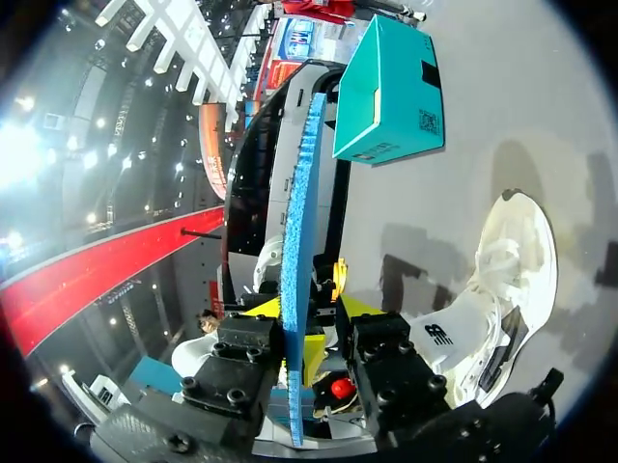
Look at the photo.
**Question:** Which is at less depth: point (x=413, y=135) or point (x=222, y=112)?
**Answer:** point (x=413, y=135)

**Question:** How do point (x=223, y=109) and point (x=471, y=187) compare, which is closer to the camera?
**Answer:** point (x=471, y=187)

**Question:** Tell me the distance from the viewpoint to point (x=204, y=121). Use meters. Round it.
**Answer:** 5.4

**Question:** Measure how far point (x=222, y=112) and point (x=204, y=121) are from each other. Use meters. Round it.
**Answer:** 0.7

